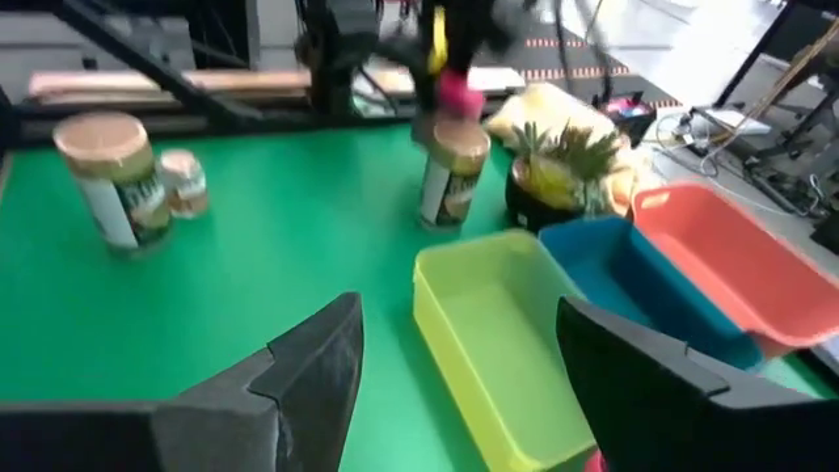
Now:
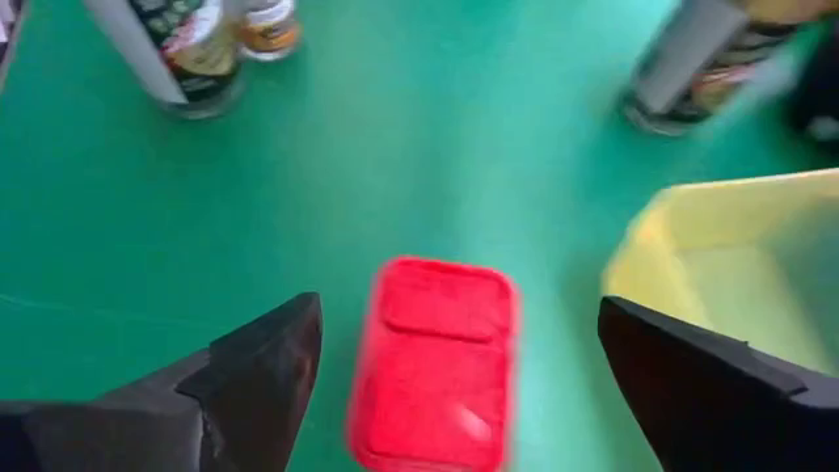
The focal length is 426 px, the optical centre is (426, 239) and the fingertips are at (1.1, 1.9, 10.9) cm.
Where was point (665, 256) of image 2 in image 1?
[433, 298]
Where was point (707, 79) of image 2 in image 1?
[449, 201]
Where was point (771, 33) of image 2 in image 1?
[467, 178]
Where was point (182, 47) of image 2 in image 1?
[143, 210]
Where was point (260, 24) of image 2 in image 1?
[187, 195]
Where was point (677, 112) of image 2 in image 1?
[443, 220]
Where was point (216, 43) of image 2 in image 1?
[161, 208]
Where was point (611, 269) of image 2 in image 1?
[415, 308]
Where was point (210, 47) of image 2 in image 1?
[158, 210]
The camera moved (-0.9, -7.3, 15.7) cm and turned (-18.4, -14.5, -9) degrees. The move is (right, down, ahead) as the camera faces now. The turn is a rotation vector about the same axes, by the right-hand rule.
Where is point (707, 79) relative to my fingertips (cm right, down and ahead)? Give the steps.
In image 1: (449, 201)
Lens distortion: small
With the camera's turn undone = (449, 201) rotated by (18.4, 14.5, 9) degrees = (587, 62)
Shift in x = 587 - 707 = -120 px
Pixels from centre = 587 - 426 = 161 px
Depth = (focal length * move right - pixels from centre * move ahead) / shift = (426 * (-0.9) - 161 * 15.7) / (-120) = (-383.4 - 2527.7) / (-120) = -2911.1 / (-120) = 24.3 cm
Right of the camera ~ 16.3 cm
Down from the camera ~ -9.2 cm
From the fingertips = (right, down, depth) - fingertips = (16.3, -9.2, 24.3) - (1.1, 1.9, 10.9) = (15.2, -11.1, 13.4) cm
Between the fingers? no
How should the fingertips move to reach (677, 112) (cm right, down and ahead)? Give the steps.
In image 1: (443, 220)
Lens distortion: small
With the camera's turn undone = (443, 220) rotated by (18.4, 14.5, 9) degrees = (575, 84)
Shift in x = 575 - 677 = -102 px
Pixels from centre = 575 - 426 = 149 px
Depth = (focal length * move right - pixels from centre * move ahead) / shift = (426 * (-0.9) - 149 * 15.7) / (-102) = (-383.4 - 2339.3) / (-102) = -2722.7 / (-102) = 26.7 cm
Right of the camera ~ 15.9 cm
Down from the camera ~ -8.1 cm
From the fingertips = (right, down, depth) - fingertips = (15.9, -8.1, 26.7) - (1.1, 1.9, 10.9) = (14.8, -10.0, 15.8) cm
Between the fingers? no
